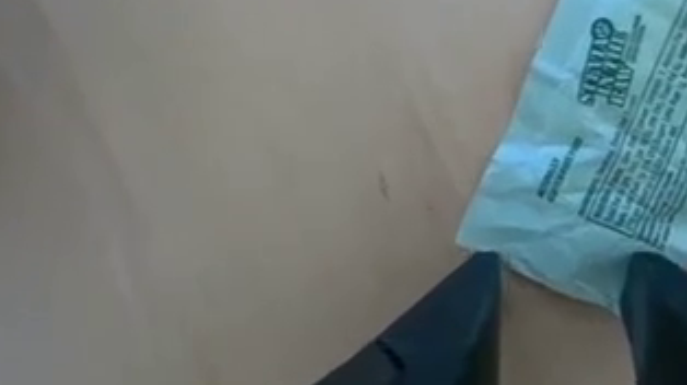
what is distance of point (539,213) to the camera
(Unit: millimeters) 97
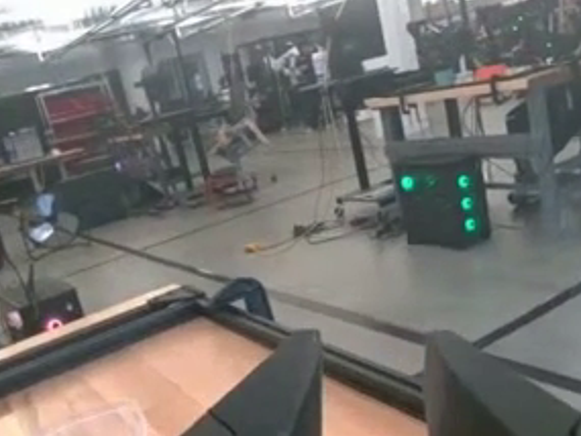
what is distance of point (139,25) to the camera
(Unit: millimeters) 4776
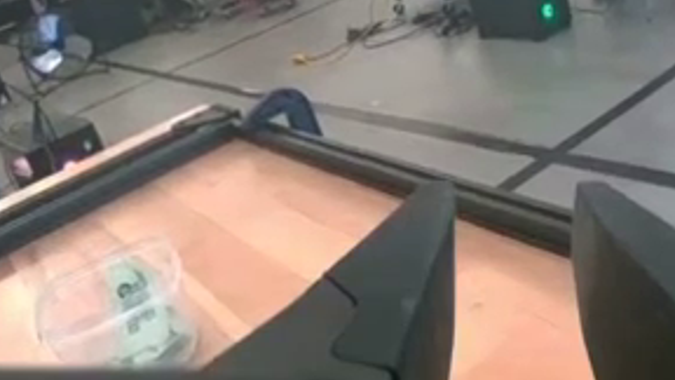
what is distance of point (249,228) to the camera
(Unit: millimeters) 621
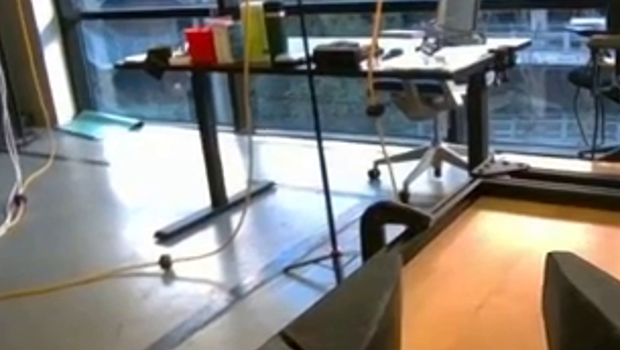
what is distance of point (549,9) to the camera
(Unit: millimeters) 3121
